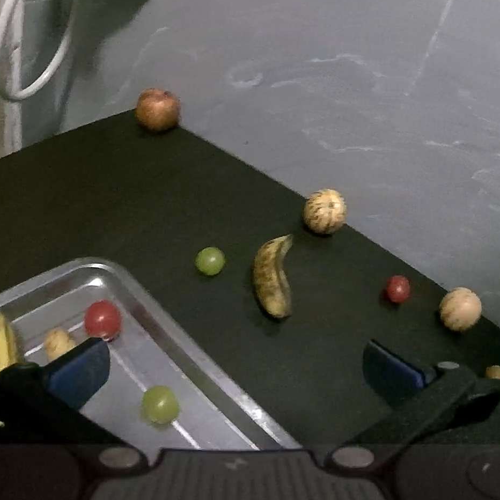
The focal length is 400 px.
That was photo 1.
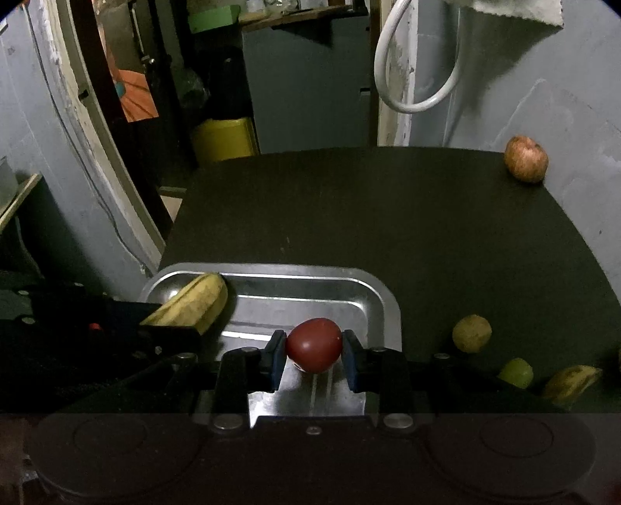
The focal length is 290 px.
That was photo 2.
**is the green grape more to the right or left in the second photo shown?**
right

